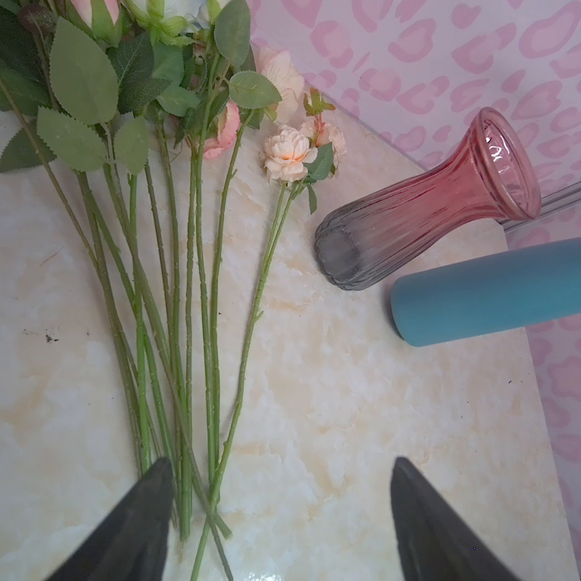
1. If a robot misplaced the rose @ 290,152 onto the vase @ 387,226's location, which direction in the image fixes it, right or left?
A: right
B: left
B
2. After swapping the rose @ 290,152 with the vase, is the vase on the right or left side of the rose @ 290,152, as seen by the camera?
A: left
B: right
A
